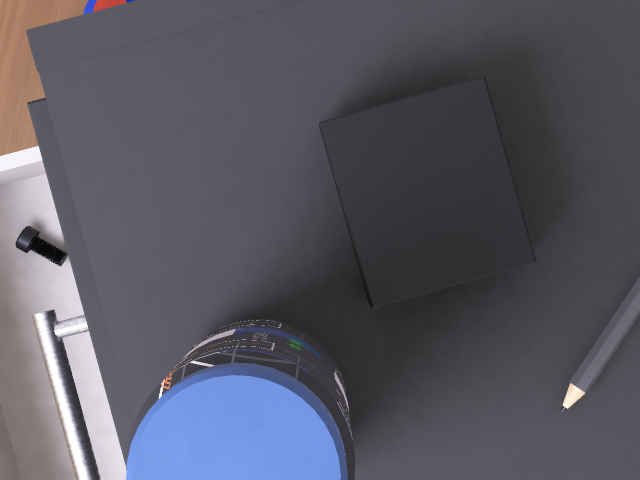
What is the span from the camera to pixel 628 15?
48.3 centimetres

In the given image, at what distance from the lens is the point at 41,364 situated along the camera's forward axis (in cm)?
75.1

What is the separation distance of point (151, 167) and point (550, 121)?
0.527 ft

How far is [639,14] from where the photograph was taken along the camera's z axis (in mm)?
482

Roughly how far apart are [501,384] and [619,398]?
0.157 ft

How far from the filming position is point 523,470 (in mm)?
488

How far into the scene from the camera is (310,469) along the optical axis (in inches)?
13.98

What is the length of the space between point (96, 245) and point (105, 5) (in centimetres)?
56.4

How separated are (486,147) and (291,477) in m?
0.16

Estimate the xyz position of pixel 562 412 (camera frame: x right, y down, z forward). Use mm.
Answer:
(97, 69, 482)

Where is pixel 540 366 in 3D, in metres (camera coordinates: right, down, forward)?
(0.089, 0.051, 0.486)

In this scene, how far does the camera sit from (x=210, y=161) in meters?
0.48

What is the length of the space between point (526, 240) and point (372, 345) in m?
0.08

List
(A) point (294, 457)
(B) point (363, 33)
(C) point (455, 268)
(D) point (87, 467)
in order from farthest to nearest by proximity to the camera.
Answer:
1. (D) point (87, 467)
2. (B) point (363, 33)
3. (C) point (455, 268)
4. (A) point (294, 457)

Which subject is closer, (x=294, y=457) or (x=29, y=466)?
(x=294, y=457)

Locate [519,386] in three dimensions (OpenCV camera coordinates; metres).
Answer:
(0.080, 0.059, 0.487)

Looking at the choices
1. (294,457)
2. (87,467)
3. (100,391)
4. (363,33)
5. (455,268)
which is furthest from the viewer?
(100,391)

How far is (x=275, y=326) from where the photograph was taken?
45.9cm

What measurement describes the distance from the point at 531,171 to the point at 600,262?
4.6 cm

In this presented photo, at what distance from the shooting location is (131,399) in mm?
487

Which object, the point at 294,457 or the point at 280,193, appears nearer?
the point at 294,457

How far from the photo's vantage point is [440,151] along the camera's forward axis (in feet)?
1.48

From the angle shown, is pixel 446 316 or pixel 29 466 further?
pixel 29 466
